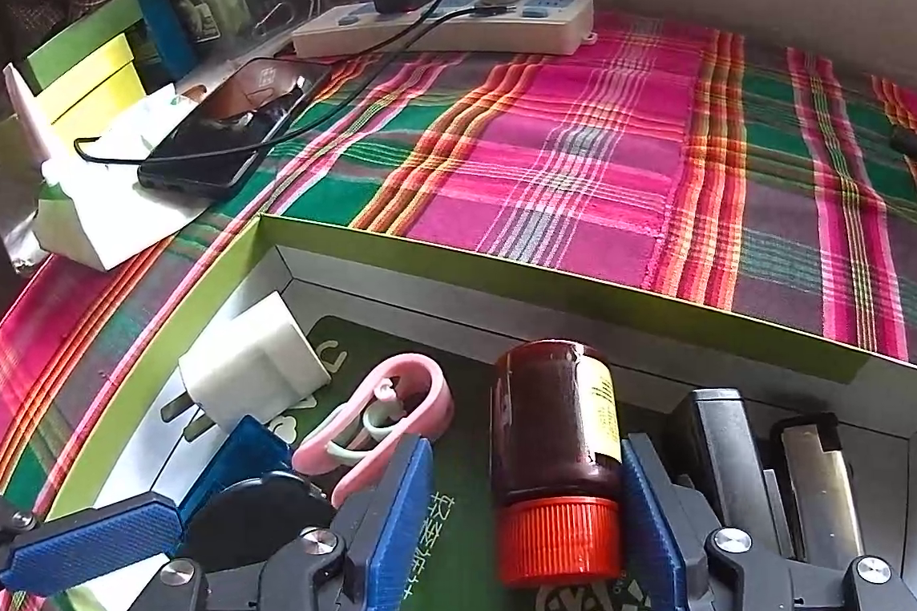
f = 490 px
Q1. Determine if the pink clip sits right or left of the brown bottle in the picture.
A1. left

Q2. Is the 2 inches opening of the gripper too small for the brown bottle?
A2. no

Q3. Toward the power strip in the image: is the brown bottle moved up or down?
A3. up

Q4. Given the location of the pink clip at x=409, y=377, what camera-frame translation (left/right, up/down, forward/back) would bring the plaid cloth at x=693, y=163 to it? Measure in inches. Positive means right and down and forward.
A4. (-4.5, 3.6, -3.1)

Q5. Horizontally, relative to the plaid cloth at x=693, y=163, is the power strip left or right in the picture?
A5. left

Q6. Does the brown bottle lie closer to the camera than the power strip, or farther from it?
A6. closer

